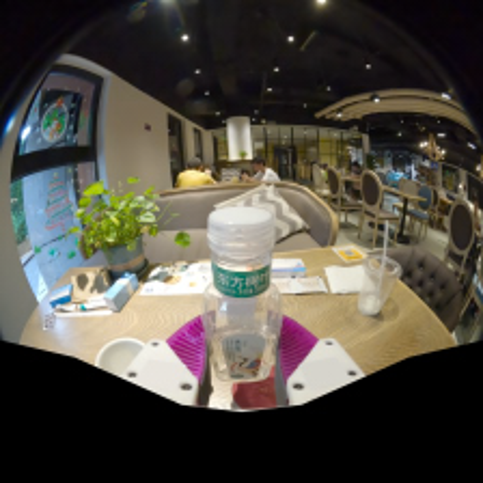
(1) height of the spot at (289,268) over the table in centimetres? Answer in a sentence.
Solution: Relative to the table, the height of the spot at (289,268) is 1.8 cm.
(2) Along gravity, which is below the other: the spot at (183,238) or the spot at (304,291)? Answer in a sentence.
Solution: The one that's lower is the spot at (304,291).
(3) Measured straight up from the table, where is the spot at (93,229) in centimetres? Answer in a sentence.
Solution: Measured up from the table, the spot at (93,229) is at 17.1 cm.
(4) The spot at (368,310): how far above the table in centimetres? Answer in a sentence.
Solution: The spot at (368,310) is 1.6 cm above the table.
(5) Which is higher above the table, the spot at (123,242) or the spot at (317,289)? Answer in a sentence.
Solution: The one that's higher is the spot at (123,242).
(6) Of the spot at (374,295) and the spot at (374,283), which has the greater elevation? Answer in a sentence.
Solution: Of the spot at (374,295) and the spot at (374,283), the spot at (374,283) is higher.
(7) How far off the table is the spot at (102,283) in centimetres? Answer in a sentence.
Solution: The spot at (102,283) is 1.9 cm above the table.
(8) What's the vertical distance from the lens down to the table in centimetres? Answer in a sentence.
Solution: The lens's height over the table is 27.8 cm.
